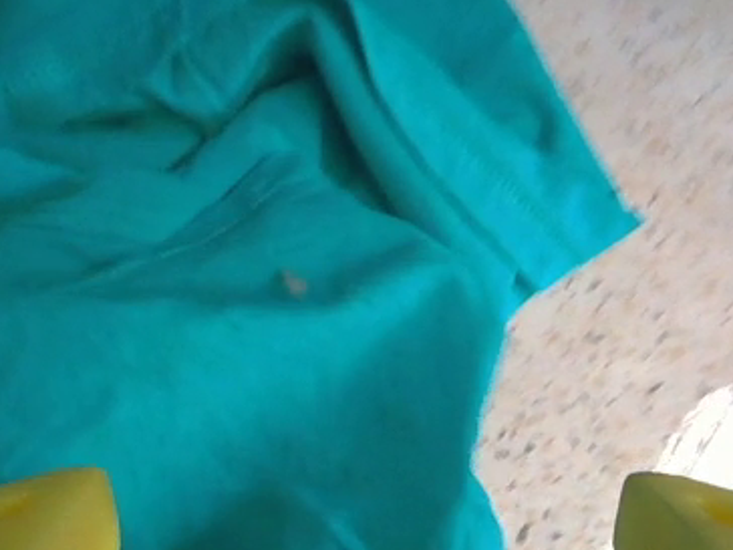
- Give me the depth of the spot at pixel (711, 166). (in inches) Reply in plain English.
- The spot at pixel (711, 166) lies at roughly 10.7in from the camera.
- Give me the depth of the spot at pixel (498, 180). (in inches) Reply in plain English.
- The spot at pixel (498, 180) lies at roughly 8.8in from the camera.
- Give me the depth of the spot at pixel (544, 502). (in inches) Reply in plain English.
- The spot at pixel (544, 502) lies at roughly 9.3in from the camera.
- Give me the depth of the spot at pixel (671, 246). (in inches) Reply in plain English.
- The spot at pixel (671, 246) lies at roughly 10.3in from the camera.
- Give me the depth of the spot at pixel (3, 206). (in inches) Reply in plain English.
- The spot at pixel (3, 206) lies at roughly 7.7in from the camera.
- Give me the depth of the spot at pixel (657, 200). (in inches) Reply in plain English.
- The spot at pixel (657, 200) lies at roughly 10.4in from the camera.
